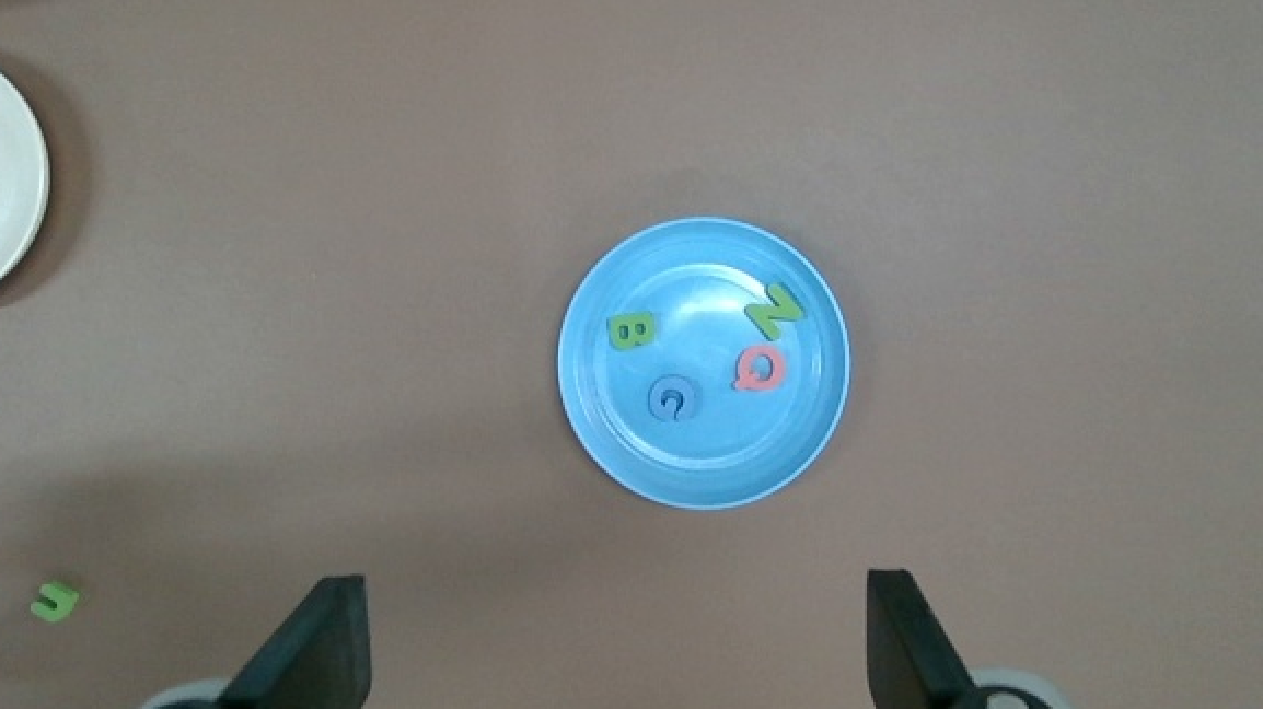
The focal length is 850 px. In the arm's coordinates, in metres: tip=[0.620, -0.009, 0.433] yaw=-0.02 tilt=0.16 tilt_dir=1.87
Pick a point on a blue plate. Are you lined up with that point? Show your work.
Blue plate: pixel (703, 335)
Spot straight below the gripper: (684, 387)
Gap right in the picture ≈ 0.014 m
Gap up in the picture ≈ 0.036 m
Picture right, in the arm's axes = (cos(yaw), sin(yaw)) = (cos(-0.02), sin(-0.02)) = (1.000, -0.020)
Picture up, in the arm's axes = (-sin(yaw), cos(yaw)) = (0.020, 1.000)
Move = gap right × picture right + gap up × picture up = 0.014 × (1.000, -0.020) + 0.036 × (0.020, 1.000) = (0.015, 0.036) m
New position = tip + move = (0.620, -0.009) + (0.015, 0.036) = (0.635, 0.027) m
Length of the move = √(0.015² + 0.036²) = 0.039 m
Lined up (within 0.02 m)? 0.039 ≥ 0.02, so no
